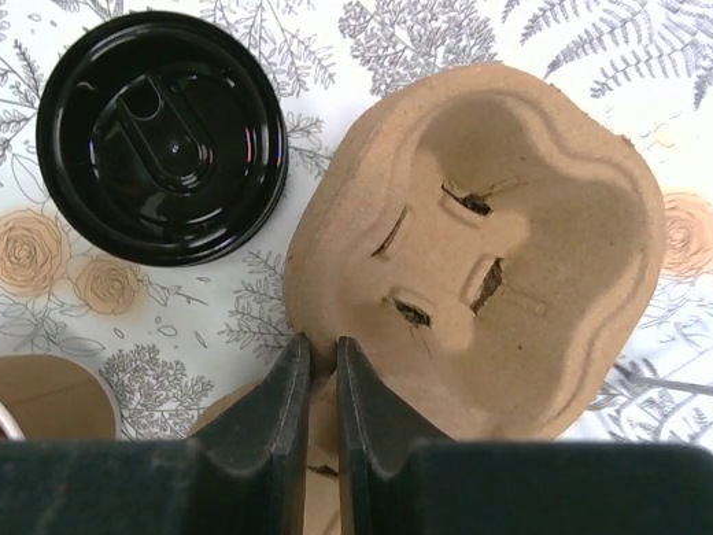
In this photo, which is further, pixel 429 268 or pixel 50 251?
pixel 50 251

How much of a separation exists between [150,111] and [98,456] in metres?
0.198

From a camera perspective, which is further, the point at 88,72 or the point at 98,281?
the point at 98,281

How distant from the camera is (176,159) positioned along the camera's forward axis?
206 mm

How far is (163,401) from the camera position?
0.234m

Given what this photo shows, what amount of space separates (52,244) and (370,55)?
6.47 inches

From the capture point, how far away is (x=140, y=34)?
18.7 cm

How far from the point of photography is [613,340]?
0.166 meters

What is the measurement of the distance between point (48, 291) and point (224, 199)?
0.320 ft

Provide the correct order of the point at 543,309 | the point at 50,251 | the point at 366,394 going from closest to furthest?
1. the point at 366,394
2. the point at 543,309
3. the point at 50,251

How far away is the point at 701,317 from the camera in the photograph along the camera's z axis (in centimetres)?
24.0

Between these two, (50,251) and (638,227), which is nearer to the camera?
(638,227)

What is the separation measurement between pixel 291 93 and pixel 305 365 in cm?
15.2

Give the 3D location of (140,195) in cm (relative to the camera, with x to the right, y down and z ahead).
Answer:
(-8.4, -2.8, 20.5)

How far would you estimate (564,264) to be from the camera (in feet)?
0.605

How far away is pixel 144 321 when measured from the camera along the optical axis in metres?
0.234

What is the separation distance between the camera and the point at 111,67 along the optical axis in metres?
0.195

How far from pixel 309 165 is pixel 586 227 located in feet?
0.382

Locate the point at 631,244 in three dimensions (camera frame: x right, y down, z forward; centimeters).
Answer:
(8.3, -0.7, 16.7)

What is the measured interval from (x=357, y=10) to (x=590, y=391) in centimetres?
18.2

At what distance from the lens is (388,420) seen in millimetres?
87

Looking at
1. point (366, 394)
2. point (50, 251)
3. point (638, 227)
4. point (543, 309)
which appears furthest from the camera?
point (50, 251)

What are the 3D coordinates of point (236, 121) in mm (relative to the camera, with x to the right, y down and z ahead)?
(-46, -56, 207)
